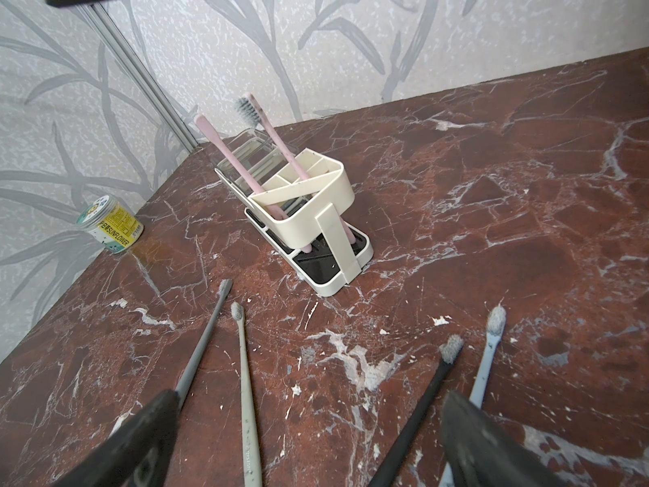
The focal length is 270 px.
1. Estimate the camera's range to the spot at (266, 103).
64.4cm.
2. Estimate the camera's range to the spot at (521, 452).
6.9cm.
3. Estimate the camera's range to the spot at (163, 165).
76.2cm.
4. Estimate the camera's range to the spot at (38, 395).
37.1cm.
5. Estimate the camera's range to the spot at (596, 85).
36.3cm.
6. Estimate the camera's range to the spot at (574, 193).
28.3cm.
